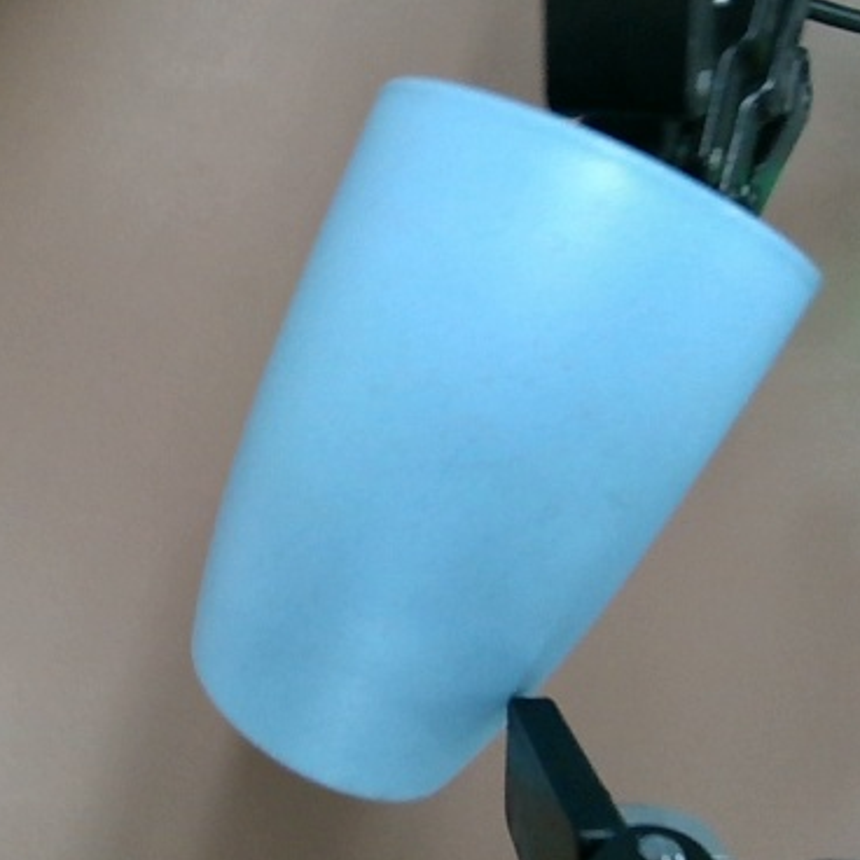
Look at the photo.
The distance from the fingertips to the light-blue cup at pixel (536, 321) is 4 in.
